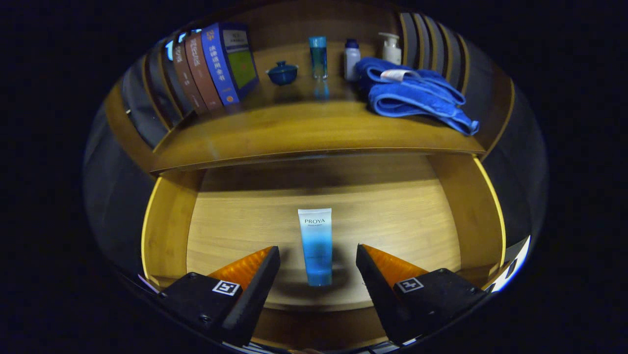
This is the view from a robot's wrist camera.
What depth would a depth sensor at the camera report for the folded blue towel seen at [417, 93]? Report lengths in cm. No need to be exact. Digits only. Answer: 13
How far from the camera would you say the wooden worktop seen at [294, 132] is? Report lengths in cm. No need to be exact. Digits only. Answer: 16
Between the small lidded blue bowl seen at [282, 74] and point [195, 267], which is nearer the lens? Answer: point [195, 267]
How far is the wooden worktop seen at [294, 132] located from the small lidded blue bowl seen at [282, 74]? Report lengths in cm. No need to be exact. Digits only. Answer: 22
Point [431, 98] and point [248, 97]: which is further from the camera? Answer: point [248, 97]
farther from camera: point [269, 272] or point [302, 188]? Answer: point [302, 188]
